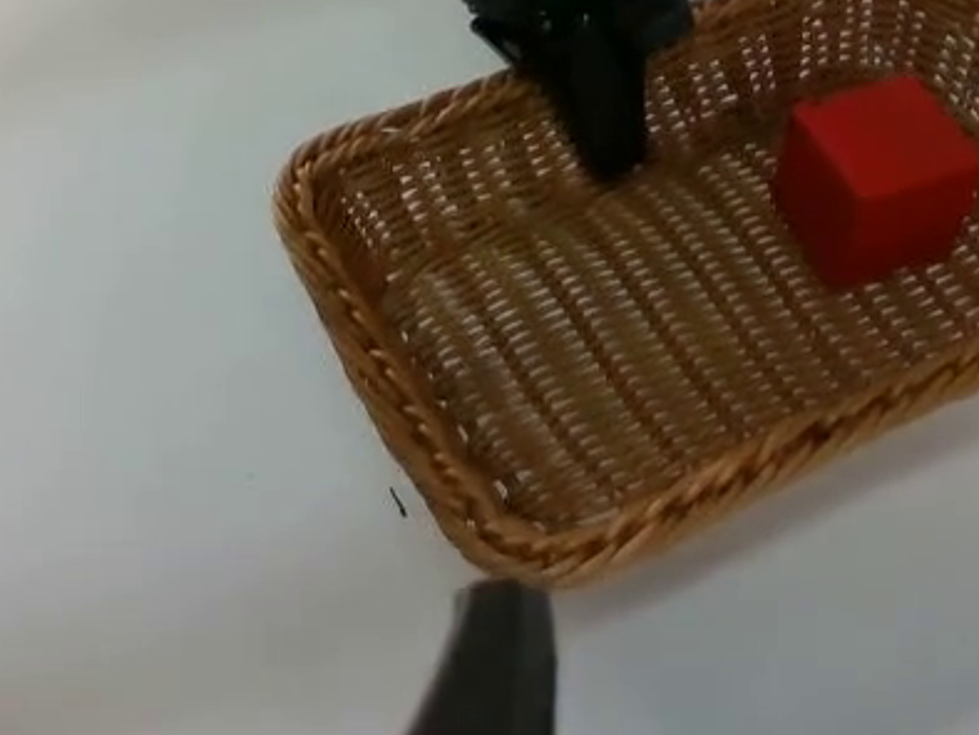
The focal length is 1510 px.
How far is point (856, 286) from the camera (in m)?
0.623
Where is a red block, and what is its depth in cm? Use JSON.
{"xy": [875, 180], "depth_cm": 58.5}
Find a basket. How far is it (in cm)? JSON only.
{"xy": [590, 366], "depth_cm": 59.8}
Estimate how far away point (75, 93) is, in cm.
69.4
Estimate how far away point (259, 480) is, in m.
0.570
